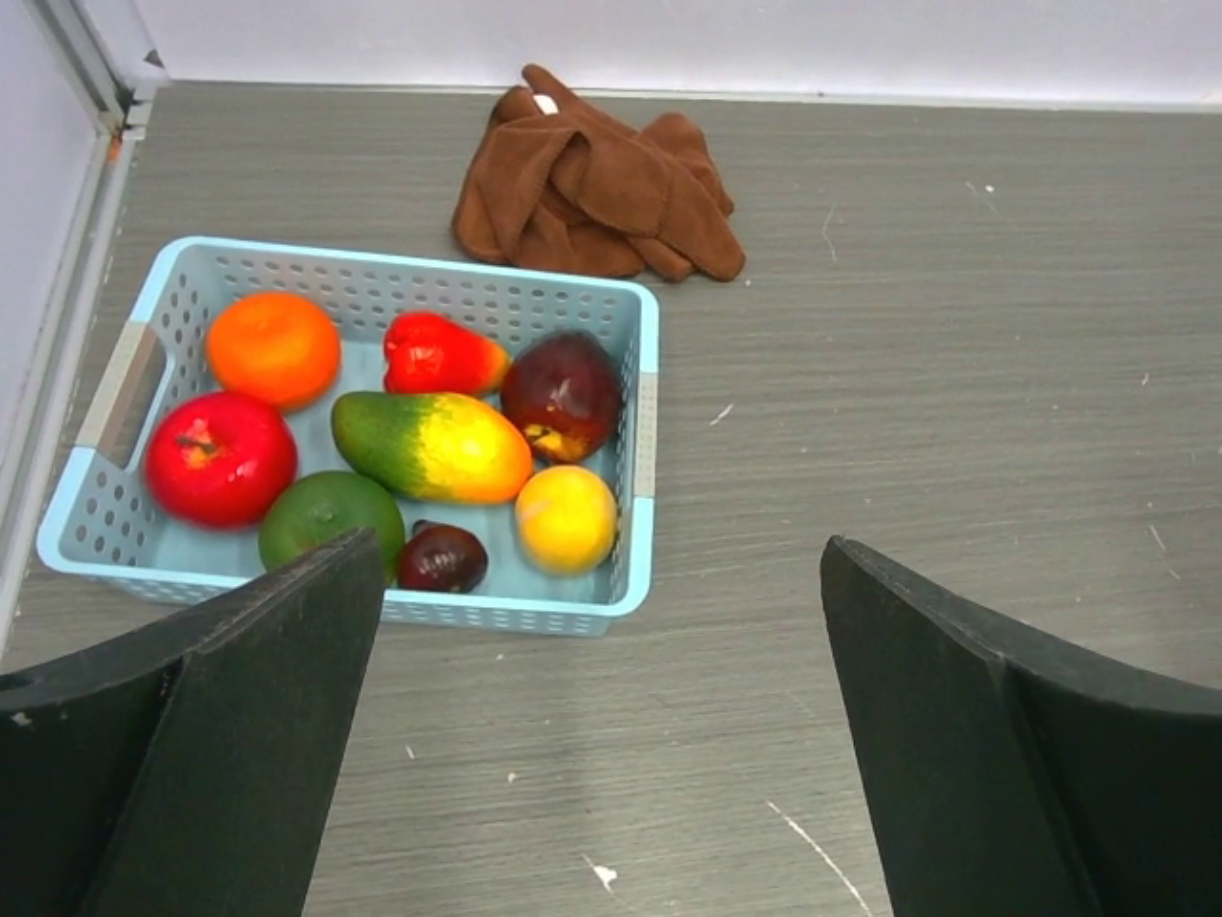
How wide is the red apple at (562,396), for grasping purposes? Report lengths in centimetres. 7.1 centimetres.
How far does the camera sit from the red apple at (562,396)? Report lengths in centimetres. 43.4 centimetres.
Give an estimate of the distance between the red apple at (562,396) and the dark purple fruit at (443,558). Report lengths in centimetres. 11.3 centimetres.
